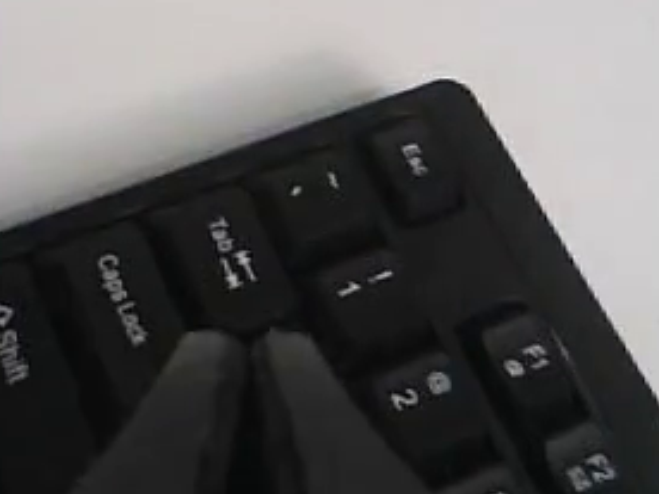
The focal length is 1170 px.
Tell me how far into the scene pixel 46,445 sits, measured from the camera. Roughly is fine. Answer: 17 centimetres
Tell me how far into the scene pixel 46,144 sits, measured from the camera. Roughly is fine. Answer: 21 centimetres
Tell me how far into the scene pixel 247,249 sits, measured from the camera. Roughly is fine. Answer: 19 centimetres
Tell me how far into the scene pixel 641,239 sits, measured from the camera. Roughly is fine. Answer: 24 centimetres
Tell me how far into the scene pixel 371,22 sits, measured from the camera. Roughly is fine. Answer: 24 centimetres
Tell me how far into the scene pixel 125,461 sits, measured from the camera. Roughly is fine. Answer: 9 centimetres
